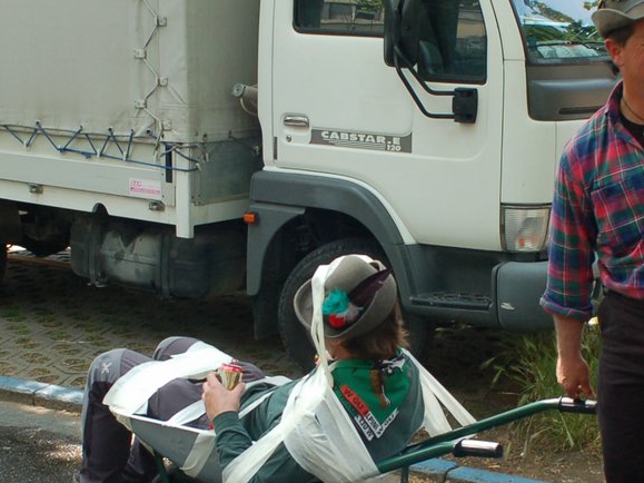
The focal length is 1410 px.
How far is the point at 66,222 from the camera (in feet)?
29.5

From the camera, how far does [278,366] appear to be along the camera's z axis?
8.02 metres

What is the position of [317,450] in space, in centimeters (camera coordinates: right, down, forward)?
(-1, 62, 417)

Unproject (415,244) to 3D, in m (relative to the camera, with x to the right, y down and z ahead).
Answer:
(0.46, 0.02, 6.89)

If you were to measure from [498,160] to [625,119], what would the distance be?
2460mm

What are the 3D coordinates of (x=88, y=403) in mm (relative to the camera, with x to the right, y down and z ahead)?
(-833, 579, 5021)

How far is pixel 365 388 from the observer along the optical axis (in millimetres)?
4351

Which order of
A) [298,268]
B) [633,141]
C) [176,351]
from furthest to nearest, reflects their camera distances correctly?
1. [298,268]
2. [176,351]
3. [633,141]

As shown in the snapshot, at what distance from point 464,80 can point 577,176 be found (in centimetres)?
256

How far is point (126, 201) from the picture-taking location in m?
7.81

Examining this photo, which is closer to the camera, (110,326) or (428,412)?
(428,412)

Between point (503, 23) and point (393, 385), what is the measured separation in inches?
104

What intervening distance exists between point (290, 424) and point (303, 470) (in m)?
0.15

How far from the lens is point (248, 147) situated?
25.5 ft

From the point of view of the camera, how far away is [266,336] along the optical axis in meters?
7.75

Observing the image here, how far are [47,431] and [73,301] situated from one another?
9.34 ft

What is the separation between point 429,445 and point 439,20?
2.94m

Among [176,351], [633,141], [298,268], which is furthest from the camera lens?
[298,268]

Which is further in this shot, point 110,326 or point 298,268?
point 110,326

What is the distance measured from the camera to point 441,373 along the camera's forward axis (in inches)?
299

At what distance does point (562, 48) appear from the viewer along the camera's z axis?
6644mm

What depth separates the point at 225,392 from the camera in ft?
14.5

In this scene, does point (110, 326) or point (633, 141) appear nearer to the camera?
point (633, 141)
